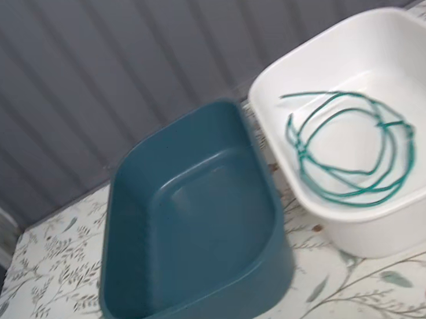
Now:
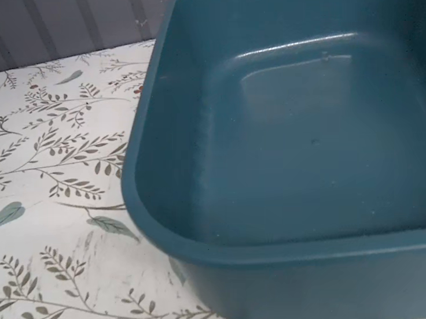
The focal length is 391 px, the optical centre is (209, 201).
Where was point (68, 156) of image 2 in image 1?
[80, 282]
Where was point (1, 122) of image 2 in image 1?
[34, 270]
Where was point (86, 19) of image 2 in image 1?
[70, 175]
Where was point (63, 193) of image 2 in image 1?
[81, 306]
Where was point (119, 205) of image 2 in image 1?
hidden
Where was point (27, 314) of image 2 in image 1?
out of view
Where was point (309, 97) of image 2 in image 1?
[206, 201]
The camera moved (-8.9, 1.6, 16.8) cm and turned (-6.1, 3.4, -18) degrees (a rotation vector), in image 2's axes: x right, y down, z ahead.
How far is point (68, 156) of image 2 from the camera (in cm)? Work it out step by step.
Match in image 1: (80, 282)
Lens distortion: small, but non-square pixels can throw off triangulation
Depth ~ 28.3 cm
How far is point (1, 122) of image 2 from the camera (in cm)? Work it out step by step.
Match in image 1: (34, 270)
Lens distortion: small, but non-square pixels can throw off triangulation
Depth ~ 34.1 cm
